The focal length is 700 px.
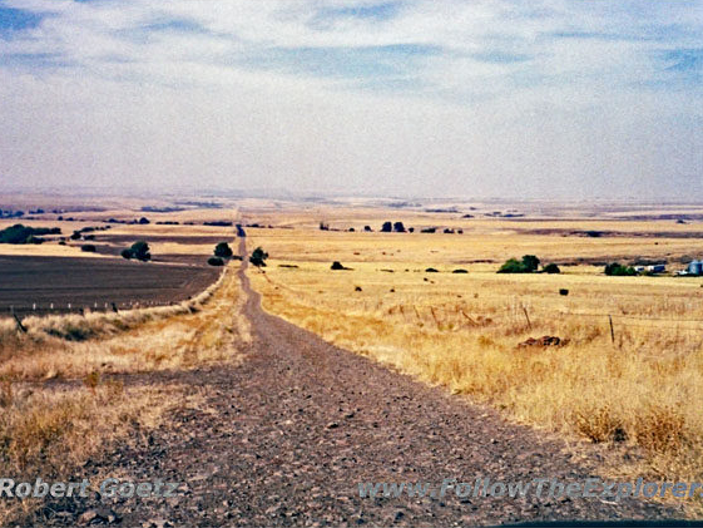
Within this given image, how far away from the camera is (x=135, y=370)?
50.8 feet

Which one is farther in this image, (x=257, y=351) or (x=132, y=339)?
(x=132, y=339)

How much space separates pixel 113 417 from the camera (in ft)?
30.1

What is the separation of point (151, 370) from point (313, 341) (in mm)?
7279

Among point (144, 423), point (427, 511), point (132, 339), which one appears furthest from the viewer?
point (132, 339)

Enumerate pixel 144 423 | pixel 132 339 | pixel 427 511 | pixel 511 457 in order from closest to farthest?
pixel 427 511, pixel 511 457, pixel 144 423, pixel 132 339

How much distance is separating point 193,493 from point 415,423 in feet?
12.6

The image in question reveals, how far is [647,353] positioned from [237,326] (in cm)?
1734

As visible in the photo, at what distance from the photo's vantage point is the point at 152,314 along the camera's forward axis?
3433cm

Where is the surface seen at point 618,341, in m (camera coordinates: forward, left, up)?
(16.93, -6.26, -1.83)

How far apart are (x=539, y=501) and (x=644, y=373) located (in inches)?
232

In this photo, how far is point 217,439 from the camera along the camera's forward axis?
847 centimetres

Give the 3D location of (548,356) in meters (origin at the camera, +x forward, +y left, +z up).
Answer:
(13.98, -3.83, -1.81)

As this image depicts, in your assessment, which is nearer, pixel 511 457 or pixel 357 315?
pixel 511 457

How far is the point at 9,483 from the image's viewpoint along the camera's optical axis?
630cm

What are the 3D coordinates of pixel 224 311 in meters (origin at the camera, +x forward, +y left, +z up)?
(39.70, 7.21, -2.71)

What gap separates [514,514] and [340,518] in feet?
4.56

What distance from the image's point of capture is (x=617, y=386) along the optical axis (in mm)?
9513

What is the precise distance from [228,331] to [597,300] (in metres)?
14.2

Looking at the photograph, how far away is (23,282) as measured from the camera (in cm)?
5139

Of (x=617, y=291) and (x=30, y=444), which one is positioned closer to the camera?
(x=30, y=444)

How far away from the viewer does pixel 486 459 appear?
24.4ft

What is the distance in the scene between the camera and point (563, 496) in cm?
616
